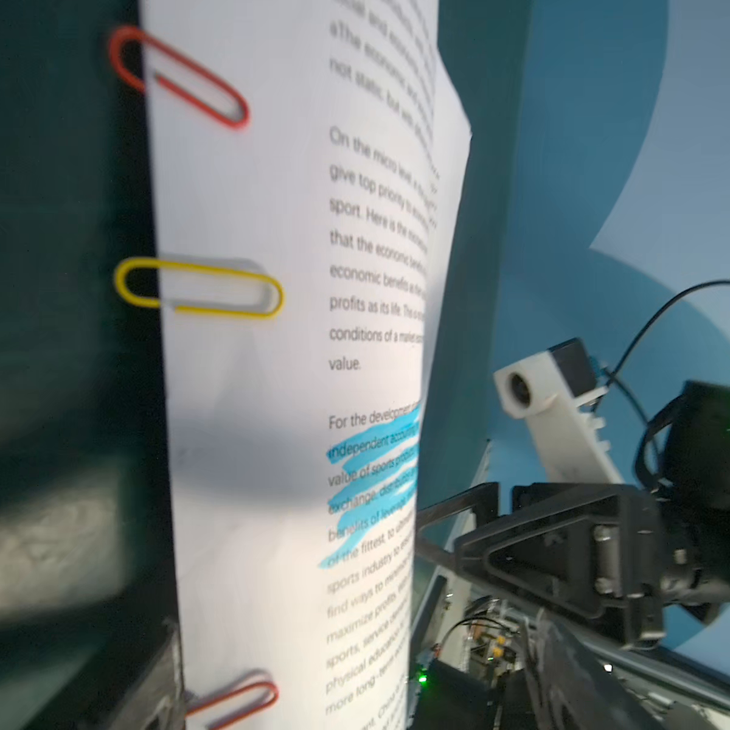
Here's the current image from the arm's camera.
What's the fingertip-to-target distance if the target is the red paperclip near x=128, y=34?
11.5 centimeters
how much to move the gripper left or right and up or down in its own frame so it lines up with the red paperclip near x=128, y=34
3.7 centimeters left and 10.7 centimeters up
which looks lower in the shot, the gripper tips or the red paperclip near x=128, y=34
the gripper tips
